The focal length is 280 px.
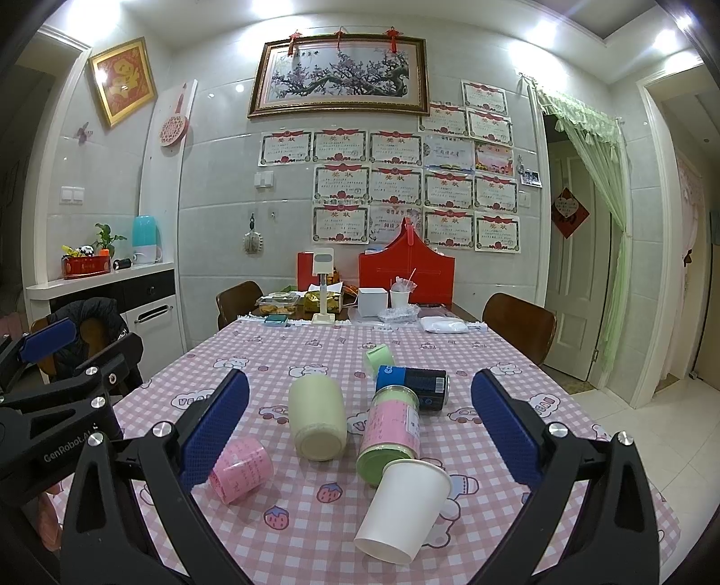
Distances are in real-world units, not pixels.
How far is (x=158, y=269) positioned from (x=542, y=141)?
232.9 centimetres

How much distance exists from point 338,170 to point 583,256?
77.52 inches

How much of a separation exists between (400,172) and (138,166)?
5.363 ft

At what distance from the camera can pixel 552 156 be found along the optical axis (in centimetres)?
177.6

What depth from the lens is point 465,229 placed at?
133.6 centimetres

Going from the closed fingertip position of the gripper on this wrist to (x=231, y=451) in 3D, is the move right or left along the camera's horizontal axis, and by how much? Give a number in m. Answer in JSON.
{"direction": "left", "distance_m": 0.133}

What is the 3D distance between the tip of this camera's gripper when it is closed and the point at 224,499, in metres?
0.236

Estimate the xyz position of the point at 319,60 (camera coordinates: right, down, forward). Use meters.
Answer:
(-0.226, -1.320, 1.157)

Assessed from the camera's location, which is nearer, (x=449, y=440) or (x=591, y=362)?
(x=449, y=440)

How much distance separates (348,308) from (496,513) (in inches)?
36.07

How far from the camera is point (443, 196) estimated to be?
4.291 feet

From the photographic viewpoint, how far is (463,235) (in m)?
1.341

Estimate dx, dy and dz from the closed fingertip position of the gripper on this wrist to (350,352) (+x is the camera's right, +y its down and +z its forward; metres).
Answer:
(-0.022, 0.105, 0.532)

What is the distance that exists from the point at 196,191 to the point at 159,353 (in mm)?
937

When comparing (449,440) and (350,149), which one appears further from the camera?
(350,149)

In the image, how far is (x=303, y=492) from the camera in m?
0.248

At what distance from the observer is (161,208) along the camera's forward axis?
51.37 inches

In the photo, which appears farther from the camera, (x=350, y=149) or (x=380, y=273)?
(x=350, y=149)

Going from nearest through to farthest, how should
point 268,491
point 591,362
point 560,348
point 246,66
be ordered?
point 268,491, point 246,66, point 591,362, point 560,348

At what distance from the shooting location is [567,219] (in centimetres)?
177.9

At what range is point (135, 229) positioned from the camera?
118.0cm

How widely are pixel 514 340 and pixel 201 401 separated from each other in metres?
0.971

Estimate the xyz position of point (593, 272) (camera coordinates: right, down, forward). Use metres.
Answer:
(1.842, -0.161, 1.605)

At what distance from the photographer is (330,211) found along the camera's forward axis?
1.337 meters

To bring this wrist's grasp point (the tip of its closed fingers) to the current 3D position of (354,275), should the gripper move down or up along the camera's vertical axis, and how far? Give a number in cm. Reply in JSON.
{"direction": "up", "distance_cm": 12.8}

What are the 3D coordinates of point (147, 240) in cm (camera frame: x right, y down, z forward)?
(-121.2, -30.6, 123.3)

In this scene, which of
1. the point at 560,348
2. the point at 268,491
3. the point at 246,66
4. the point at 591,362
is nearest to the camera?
the point at 268,491
